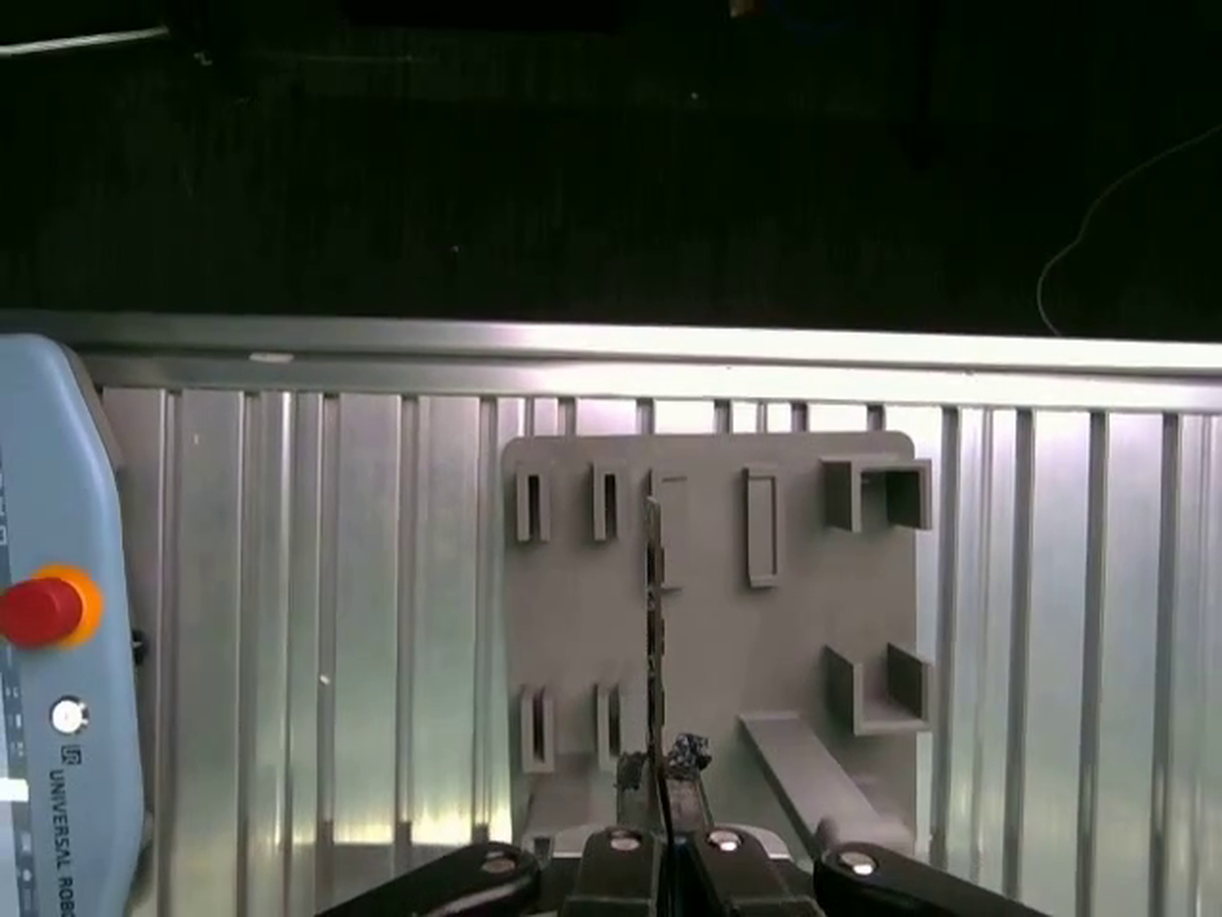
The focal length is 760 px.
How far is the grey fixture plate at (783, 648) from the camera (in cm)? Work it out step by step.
Physical size ≈ 20.2 cm
Opposite edges: (508, 648), (910, 641)
Size in pixels = √((910 − 508)² + (648 − 641)²) = 402 px
Distance = focal length × physical size / size in pixels = 760 × 20.2 / 402 = 38.2 cm
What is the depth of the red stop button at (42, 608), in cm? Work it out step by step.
Physical size ≈ 2.8 cm
Opposite edges: (42, 579), (42, 646)
Size in pixels = 646 − 579 = 67 px
Distance = focal length × physical size / size in pixels = 760 × 2.8 / 67 = 31.8 cm
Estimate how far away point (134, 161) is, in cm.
111.7
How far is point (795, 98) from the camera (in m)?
1.150
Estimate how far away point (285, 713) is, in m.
0.381
